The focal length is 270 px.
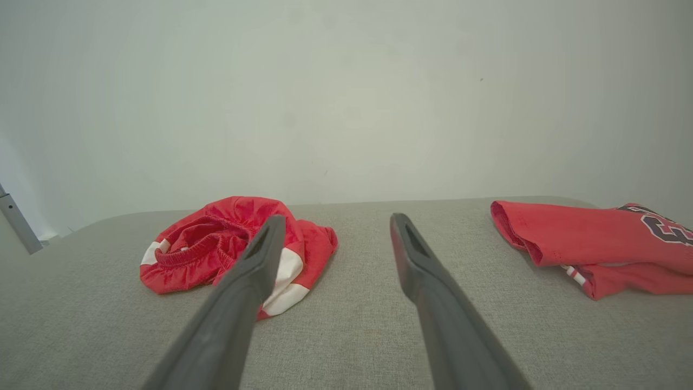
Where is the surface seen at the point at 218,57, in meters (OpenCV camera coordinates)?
(-0.287, -0.308, 0.595)

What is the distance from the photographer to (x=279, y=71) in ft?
1.942

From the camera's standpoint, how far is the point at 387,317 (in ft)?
0.814

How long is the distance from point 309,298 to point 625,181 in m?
0.741

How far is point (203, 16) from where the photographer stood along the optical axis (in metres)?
0.561

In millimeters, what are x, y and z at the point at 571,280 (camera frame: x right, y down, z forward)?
(235, 91, 269)

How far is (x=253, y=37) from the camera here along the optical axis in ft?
1.862

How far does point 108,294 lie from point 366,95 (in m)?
0.546

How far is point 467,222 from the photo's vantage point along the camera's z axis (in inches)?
14.61

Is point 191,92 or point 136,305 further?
point 191,92

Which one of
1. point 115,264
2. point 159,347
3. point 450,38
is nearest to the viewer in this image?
point 159,347

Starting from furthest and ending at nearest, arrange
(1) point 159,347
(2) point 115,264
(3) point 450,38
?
(3) point 450,38
(2) point 115,264
(1) point 159,347

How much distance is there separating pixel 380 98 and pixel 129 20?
600 mm

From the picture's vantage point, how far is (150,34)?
0.590m

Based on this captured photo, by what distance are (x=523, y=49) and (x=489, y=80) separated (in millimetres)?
76

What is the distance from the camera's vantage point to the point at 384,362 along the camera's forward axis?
215 millimetres

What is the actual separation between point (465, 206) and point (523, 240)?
12.5 cm

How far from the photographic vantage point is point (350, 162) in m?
0.662

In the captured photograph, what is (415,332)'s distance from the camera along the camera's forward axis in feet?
0.769

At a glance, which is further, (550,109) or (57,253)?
(550,109)

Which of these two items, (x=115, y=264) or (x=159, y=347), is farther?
(x=115, y=264)

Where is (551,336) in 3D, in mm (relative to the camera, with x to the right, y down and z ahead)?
(175, 121, 220)

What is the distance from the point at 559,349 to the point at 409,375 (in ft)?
0.411
